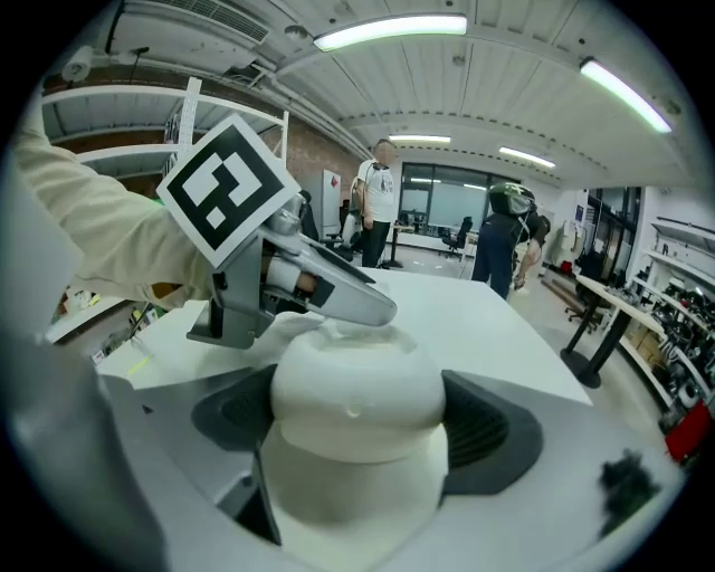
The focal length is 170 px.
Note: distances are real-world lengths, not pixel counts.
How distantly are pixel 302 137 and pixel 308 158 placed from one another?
1.131 feet

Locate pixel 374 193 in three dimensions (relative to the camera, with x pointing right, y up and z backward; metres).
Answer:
(0.141, 0.848, -1.449)

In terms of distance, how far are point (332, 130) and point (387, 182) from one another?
83.76 inches

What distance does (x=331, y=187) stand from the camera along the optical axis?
2.290m

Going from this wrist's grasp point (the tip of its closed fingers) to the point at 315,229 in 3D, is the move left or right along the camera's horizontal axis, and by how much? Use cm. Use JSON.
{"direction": "left", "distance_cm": 48.8}

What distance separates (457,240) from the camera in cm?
393.0

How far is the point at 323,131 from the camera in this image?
7.781ft

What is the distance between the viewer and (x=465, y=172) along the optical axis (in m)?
3.755

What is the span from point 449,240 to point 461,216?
3.412 ft

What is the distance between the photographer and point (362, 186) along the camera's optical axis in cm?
141.1

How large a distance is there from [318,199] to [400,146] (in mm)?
3384

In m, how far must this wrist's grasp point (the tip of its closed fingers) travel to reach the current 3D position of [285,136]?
2.025

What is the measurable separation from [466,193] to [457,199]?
316 mm

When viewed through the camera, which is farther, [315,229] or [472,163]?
[472,163]

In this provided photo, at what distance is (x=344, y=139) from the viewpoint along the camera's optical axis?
270.2 centimetres

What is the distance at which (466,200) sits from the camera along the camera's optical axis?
4.064m

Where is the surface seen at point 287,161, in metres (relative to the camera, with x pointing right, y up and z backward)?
(-1.031, 1.778, -1.996)

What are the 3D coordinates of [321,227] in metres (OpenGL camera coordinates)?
(-0.563, 0.850, -2.369)

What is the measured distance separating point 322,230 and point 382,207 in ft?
3.802

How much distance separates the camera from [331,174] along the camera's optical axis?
2200mm

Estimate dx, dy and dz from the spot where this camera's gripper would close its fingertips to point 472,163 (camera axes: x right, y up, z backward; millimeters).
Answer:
(3053, 3354, -3377)

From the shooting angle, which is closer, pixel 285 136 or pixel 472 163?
pixel 285 136

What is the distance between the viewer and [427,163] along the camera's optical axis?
3972mm
